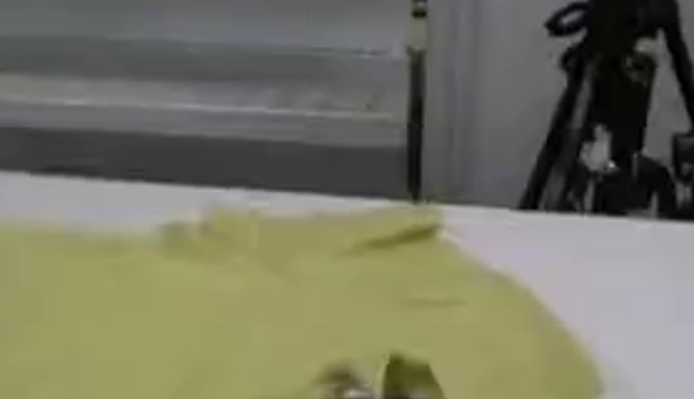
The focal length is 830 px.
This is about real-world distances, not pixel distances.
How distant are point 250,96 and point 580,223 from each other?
67.9cm

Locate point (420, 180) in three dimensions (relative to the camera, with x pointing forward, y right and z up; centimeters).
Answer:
(92.0, 8.2, 2.0)

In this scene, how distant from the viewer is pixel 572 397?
0.343m

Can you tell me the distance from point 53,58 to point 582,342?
1159 mm

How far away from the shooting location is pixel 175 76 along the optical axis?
123.5cm

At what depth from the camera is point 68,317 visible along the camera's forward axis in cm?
41.7

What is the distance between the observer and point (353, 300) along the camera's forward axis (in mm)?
434

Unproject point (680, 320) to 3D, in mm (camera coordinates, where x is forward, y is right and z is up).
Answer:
(414, 169, -62)

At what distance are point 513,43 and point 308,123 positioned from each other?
0.514 metres

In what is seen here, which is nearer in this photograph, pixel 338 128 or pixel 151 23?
pixel 338 128

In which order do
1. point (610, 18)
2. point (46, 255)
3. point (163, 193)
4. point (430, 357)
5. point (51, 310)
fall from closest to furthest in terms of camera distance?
point (430, 357) → point (51, 310) → point (46, 255) → point (163, 193) → point (610, 18)

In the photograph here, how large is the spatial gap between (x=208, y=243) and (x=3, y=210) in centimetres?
15.9

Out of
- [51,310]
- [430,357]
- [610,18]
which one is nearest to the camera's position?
[430,357]

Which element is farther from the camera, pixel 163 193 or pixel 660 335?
pixel 163 193

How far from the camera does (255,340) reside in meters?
0.395

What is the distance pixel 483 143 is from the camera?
1.440 metres

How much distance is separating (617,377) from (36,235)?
35.2 cm

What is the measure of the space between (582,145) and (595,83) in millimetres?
92

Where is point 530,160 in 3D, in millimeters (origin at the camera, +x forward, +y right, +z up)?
(1446, 320, 66)

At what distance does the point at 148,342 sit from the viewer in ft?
1.288

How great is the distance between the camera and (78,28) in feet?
4.783

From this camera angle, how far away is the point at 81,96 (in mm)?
1129

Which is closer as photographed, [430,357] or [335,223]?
[430,357]
